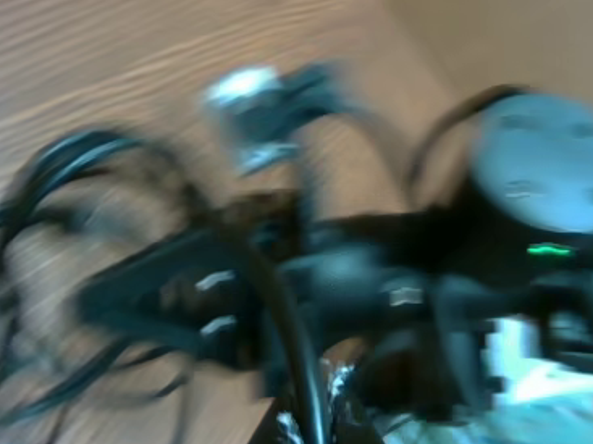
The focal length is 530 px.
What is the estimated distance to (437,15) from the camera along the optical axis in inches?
33.75

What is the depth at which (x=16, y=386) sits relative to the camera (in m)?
0.367

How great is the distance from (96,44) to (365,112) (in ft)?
1.191

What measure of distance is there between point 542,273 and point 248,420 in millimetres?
344

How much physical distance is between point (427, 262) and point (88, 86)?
1.260 ft

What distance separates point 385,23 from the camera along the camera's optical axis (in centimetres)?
84.7

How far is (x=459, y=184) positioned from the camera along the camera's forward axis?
0.593 feet

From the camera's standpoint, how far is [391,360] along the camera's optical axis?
217 millimetres

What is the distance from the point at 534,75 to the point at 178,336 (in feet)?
2.589

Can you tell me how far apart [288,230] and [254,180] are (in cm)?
34.4

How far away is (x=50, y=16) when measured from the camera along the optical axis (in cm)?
48.1

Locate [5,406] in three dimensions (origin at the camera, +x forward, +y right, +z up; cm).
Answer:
(35.9, -19.4, -12.3)

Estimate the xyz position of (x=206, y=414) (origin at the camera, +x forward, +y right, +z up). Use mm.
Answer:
(441, -75, -160)

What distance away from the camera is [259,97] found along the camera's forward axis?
0.203 meters

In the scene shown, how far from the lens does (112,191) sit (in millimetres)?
458

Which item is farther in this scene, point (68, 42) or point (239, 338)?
point (68, 42)

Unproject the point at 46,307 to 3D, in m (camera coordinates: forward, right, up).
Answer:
(0.396, -0.184, -0.063)

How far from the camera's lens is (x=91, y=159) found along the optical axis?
45.7cm

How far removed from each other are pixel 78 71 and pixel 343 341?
0.380 metres

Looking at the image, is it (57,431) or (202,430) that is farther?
(202,430)

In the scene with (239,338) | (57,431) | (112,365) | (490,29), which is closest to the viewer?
(239,338)

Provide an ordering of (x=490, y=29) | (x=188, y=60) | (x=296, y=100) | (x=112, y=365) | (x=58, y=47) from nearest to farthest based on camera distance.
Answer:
(x=296, y=100), (x=112, y=365), (x=58, y=47), (x=188, y=60), (x=490, y=29)

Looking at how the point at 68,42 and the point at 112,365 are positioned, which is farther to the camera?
the point at 68,42
